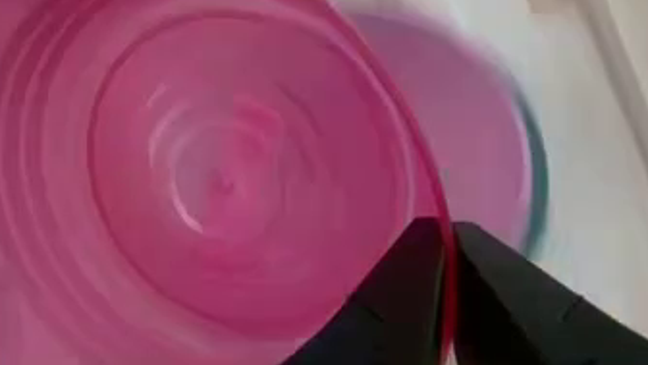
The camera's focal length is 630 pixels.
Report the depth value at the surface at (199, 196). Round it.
0.14 m

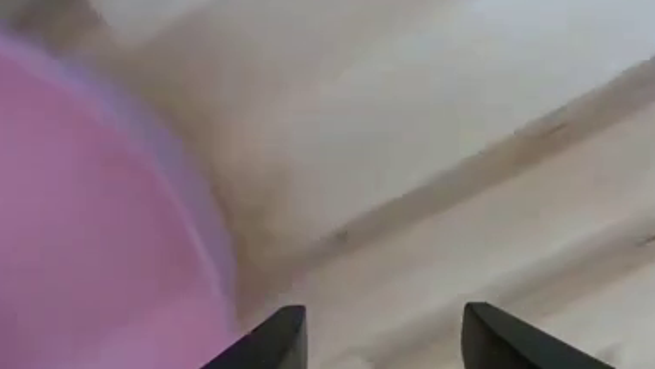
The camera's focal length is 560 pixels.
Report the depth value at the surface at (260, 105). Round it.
0.18 m

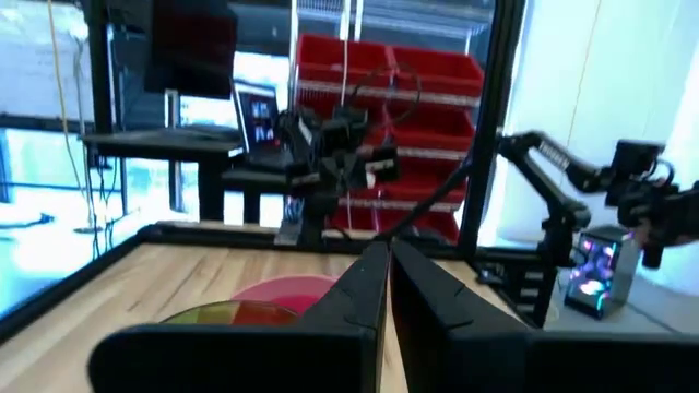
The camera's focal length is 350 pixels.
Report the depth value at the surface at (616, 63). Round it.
1.98 m

